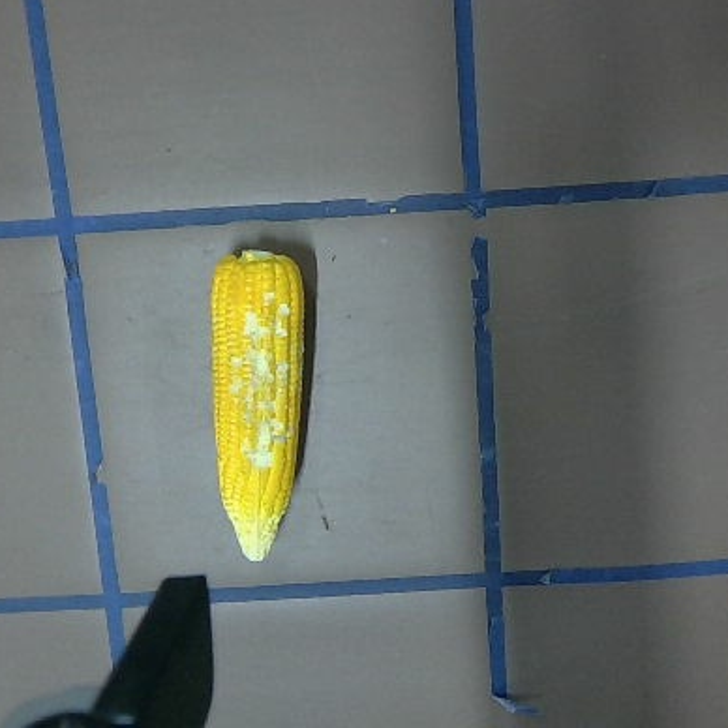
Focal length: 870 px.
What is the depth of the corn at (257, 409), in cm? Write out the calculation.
Real size ≈ 18.2 cm
Edge pixels: (257, 252), (257, 560)
Size in the image = 560 - 252 = 308 px
Depth = focal length * real size / size in the image = 870 * 18.2 / 308 = 51.4 cm
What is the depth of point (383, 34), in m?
0.487
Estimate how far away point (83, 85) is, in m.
0.492
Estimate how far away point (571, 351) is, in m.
0.519
